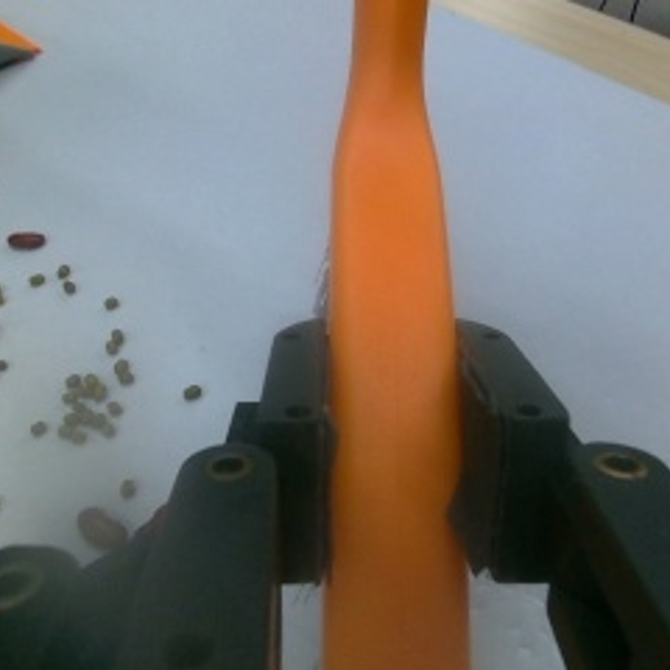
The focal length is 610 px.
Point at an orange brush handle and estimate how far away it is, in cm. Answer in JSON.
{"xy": [395, 598], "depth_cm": 8.1}
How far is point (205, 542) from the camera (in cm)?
5.8
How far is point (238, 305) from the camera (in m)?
0.230
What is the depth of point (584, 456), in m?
0.070
